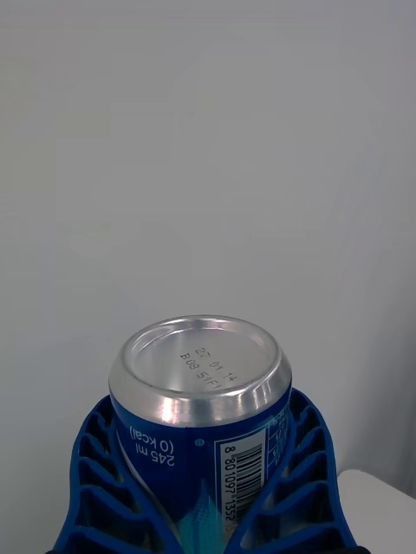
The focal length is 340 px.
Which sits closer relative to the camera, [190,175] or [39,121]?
[39,121]

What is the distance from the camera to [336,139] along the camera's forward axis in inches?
14.80

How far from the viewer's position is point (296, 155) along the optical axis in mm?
343

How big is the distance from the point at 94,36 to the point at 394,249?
47.5cm

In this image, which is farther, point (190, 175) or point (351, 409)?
point (351, 409)

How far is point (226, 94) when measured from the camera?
27.2 centimetres

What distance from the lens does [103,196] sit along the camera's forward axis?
0.22m

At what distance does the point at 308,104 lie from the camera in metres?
0.34

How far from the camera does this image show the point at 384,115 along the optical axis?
0.42m

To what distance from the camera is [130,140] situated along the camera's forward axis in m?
0.23

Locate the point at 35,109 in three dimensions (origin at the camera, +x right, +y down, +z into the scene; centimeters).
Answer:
(-9.7, -9.6, 19.1)

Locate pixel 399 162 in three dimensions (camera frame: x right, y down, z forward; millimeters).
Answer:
(262, -159, 460)

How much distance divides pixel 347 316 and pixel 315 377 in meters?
0.10

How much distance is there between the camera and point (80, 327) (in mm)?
234

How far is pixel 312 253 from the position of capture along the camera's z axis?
39.5 centimetres

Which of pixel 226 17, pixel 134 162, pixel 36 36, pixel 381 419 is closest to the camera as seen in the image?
pixel 36 36

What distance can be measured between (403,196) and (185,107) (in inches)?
15.07

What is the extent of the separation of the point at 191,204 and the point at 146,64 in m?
0.10

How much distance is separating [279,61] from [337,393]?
0.43 metres

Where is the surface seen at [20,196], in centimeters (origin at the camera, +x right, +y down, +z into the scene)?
(-10.9, -4.8, 19.8)

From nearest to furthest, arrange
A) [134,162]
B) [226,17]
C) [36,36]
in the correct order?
[36,36]
[134,162]
[226,17]

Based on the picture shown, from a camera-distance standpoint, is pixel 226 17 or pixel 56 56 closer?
pixel 56 56

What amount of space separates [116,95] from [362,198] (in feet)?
1.10
